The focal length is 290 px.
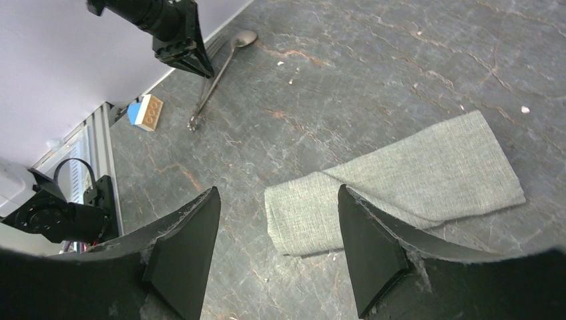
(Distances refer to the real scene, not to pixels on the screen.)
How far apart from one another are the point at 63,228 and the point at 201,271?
44.2cm

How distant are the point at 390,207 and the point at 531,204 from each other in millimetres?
123

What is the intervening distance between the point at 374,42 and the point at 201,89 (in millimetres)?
311

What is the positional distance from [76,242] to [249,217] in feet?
1.051

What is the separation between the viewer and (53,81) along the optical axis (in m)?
0.598

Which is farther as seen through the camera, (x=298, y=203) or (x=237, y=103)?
(x=237, y=103)

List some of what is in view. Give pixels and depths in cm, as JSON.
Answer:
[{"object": "blue-and-tan block", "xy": [147, 111], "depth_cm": 54.2}]

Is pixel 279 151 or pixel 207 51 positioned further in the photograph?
pixel 207 51

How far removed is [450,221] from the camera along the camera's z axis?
0.942 feet

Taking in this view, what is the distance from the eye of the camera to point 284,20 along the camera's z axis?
1.639 feet

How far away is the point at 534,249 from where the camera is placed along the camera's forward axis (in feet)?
0.825

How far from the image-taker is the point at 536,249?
0.251 m

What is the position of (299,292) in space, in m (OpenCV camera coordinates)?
(0.020, 0.150, 0.328)

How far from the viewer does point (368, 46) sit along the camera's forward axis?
40.3 cm

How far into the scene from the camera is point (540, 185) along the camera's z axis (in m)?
0.265

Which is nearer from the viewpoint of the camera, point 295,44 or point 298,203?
point 298,203

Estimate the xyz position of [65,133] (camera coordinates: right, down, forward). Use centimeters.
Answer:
(-53.0, -6.7, 70.0)

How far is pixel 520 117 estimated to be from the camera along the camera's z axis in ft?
0.955
